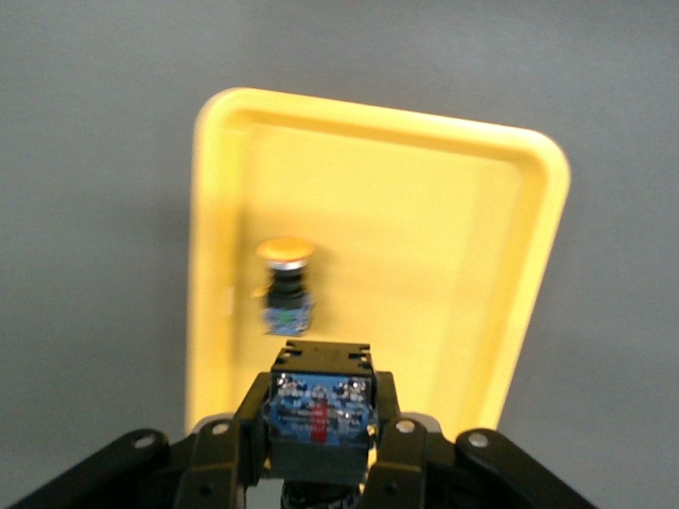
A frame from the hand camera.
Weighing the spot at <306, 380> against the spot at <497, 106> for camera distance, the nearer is the spot at <306, 380>.
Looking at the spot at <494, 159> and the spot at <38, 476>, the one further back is the spot at <38, 476>.
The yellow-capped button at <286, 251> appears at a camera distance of 0.32 m.
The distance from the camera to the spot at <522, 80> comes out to 0.29 m.
